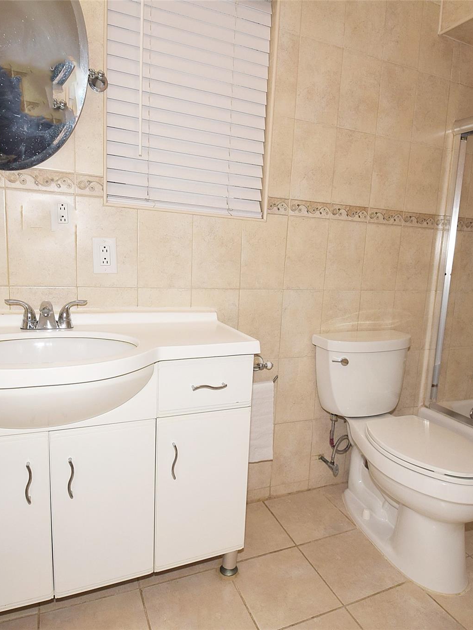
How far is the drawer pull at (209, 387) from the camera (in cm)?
120.4
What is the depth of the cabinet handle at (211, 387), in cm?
120.4
